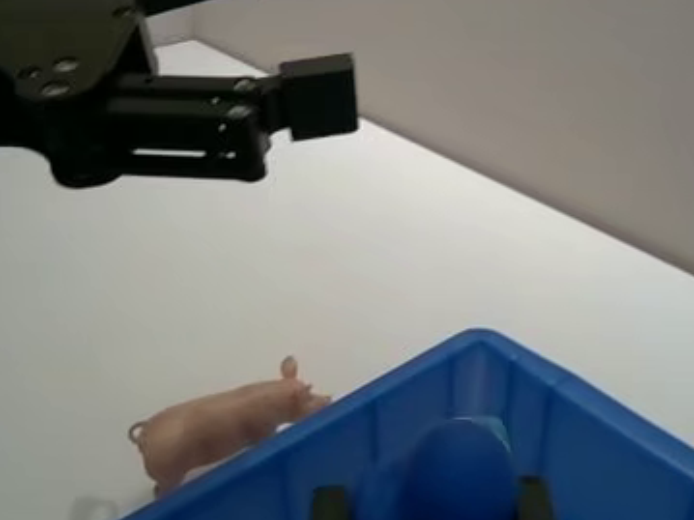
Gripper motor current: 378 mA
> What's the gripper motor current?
378 mA
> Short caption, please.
Toy pig beside a blue bin
> Please report the distance between the lens and the point @ [449, 480]. [centimeters]
about 15.3 cm
> How far is the surface at [445, 53] from where the picture was taken? [centimeters]
about 66.0 cm
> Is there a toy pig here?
Yes, there is.
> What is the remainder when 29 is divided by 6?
The remainder is 5.
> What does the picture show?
A pinkish-brown toy pig stands on a white surface next to a blue plastic bin, with a black robotic arm part overhead.
> Checking: how far is the surface at [443, 486] from my camera right now? [centimeters]
about 15.3 cm
